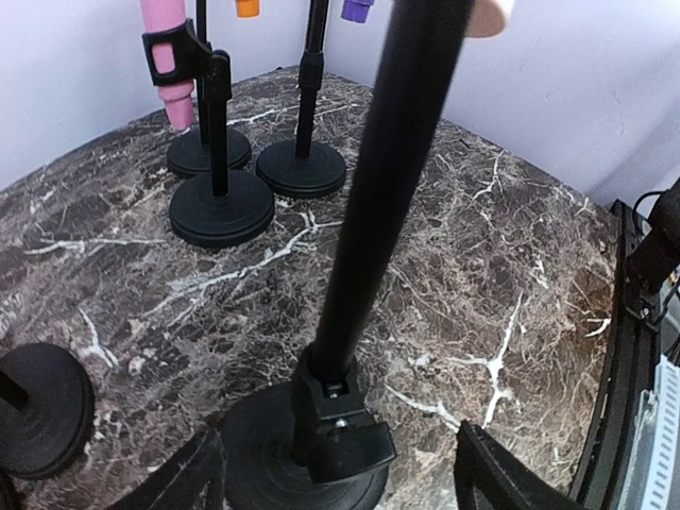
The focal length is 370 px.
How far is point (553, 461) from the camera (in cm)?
22.1
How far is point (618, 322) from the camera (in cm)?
32.6
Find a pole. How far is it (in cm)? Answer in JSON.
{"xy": [426, 34], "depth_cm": 4.3}
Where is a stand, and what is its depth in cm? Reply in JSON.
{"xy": [301, 167], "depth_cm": 40.7}
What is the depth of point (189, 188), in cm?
36.3
